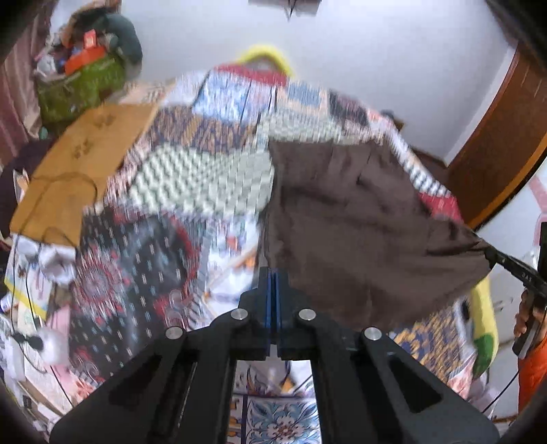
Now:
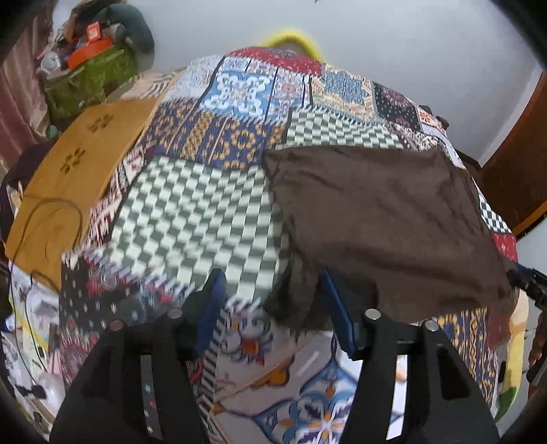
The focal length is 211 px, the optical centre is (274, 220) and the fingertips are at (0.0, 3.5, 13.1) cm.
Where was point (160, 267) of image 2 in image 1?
[171, 206]
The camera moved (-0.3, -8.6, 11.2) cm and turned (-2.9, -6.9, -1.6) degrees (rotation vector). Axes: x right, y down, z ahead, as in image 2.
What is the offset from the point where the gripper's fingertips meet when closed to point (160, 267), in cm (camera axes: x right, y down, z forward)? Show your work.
Match in image 1: (171, 206)
Lens distortion: too large to triangulate
Estimated depth: about 17.9 cm
Right of the camera: about -11.0 cm
Down from the camera: about 4.6 cm
Offset = (right, down, depth) - fingertips = (-11.0, 4.6, 17.9) - (0.0, 3.5, 13.1) = (-11.0, 1.1, 4.8) cm
Would the fingertips close on that exact spot? no
